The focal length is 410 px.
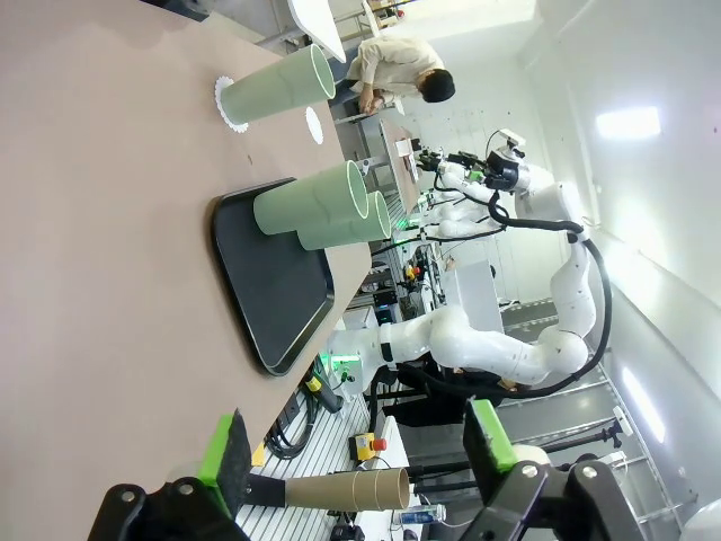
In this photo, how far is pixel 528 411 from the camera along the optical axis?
372.3 centimetres

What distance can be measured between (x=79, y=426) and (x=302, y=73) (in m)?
0.490

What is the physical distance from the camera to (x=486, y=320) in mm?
2518

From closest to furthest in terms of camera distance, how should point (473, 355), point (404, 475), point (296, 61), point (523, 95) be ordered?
point (296, 61) < point (404, 475) < point (473, 355) < point (523, 95)

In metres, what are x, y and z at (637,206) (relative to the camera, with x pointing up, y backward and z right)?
(0.564, -2.811, 2.330)

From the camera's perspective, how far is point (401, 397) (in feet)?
10.323

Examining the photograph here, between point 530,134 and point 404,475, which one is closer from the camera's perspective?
point 404,475

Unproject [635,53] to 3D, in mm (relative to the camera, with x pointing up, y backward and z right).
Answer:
(1610, -2158, 2033)

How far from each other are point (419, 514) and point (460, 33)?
3982 millimetres

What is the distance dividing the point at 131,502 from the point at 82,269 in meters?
0.282

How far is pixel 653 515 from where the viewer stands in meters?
2.145

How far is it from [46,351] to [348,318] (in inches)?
91.90

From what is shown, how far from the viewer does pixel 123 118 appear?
0.360 metres

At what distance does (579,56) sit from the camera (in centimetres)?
304.4

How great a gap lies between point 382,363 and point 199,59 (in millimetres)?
868

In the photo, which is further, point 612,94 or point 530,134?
point 530,134

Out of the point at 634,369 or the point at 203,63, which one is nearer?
the point at 203,63

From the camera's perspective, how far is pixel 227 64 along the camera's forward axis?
586 mm

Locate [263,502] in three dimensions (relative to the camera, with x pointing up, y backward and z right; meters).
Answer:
(-0.415, -0.655, -0.171)

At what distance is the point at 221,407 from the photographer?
0.438 metres

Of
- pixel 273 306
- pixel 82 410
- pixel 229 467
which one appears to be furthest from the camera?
pixel 273 306

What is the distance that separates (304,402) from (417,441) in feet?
11.171

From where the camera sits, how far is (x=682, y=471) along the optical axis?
87.29 inches
